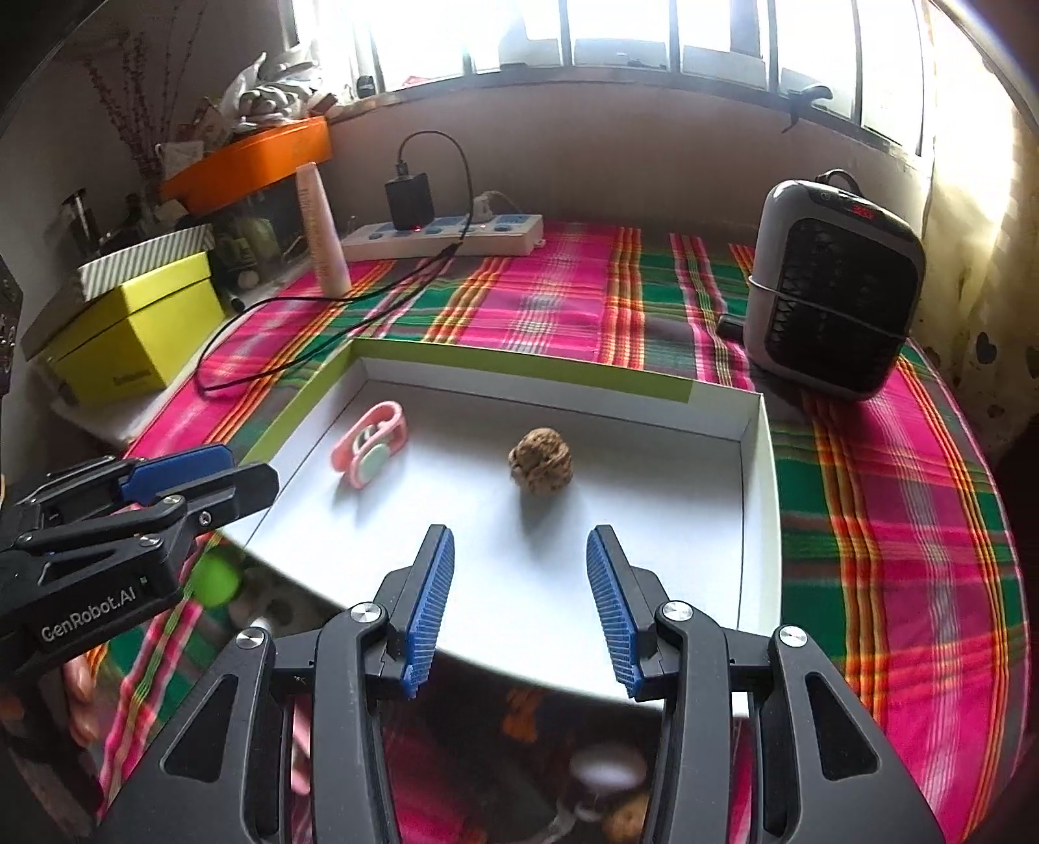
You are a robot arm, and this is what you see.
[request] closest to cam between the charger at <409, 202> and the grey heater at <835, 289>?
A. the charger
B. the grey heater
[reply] B. the grey heater
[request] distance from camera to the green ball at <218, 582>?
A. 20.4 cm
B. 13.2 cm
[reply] B. 13.2 cm
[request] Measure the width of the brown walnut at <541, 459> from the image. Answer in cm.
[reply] 2.7 cm.
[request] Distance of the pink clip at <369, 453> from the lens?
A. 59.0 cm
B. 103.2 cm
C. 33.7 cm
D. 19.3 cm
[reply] D. 19.3 cm
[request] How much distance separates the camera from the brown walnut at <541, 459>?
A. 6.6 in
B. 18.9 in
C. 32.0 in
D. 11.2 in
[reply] A. 6.6 in
